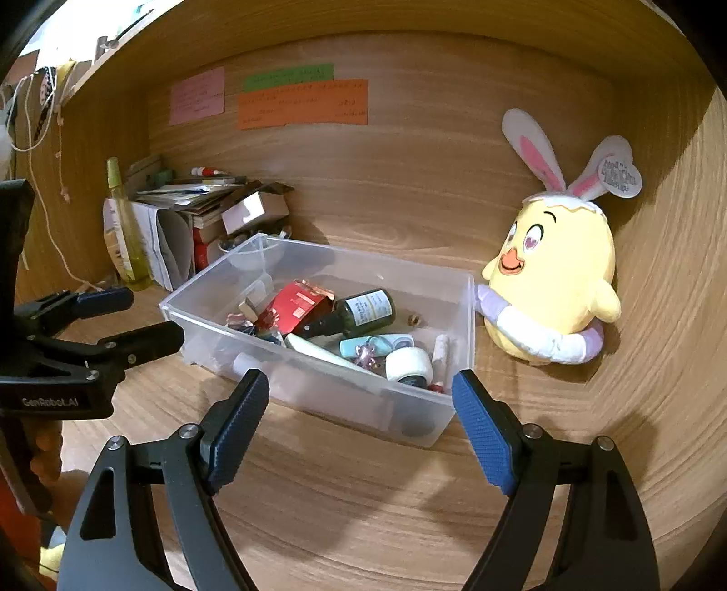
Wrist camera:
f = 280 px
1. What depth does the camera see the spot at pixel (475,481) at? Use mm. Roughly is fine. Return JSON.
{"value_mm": 169}
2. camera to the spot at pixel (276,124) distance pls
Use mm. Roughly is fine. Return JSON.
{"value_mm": 338}
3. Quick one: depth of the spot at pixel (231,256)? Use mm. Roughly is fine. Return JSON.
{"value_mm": 288}
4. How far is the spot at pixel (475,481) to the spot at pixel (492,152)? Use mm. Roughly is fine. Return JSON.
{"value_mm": 348}
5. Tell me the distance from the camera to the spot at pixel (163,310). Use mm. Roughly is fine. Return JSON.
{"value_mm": 209}
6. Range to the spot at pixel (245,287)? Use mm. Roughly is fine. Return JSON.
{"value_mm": 325}
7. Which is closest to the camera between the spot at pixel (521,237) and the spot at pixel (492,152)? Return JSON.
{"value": "spot at pixel (521,237)"}
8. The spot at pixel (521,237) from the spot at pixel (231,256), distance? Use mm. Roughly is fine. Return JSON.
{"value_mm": 305}
